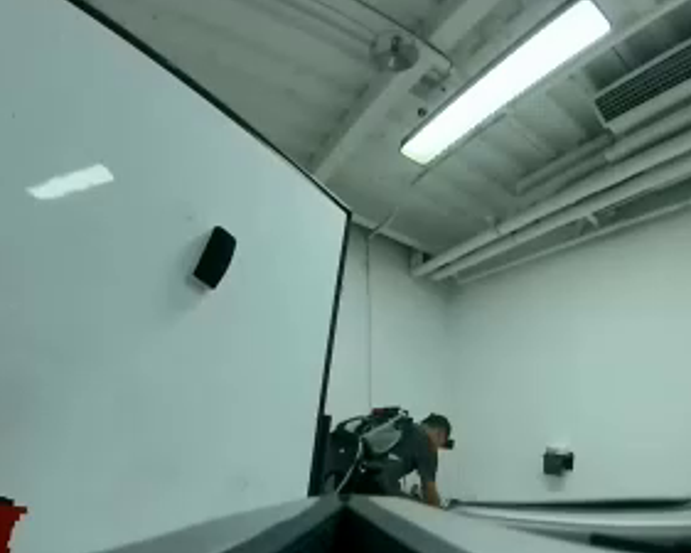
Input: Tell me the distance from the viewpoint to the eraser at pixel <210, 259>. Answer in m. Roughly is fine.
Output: 0.6
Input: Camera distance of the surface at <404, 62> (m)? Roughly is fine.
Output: 1.3
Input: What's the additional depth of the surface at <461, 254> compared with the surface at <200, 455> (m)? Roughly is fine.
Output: 2.0
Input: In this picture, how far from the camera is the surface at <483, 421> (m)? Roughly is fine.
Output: 2.3
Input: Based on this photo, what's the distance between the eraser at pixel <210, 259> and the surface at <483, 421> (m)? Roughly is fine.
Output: 2.3
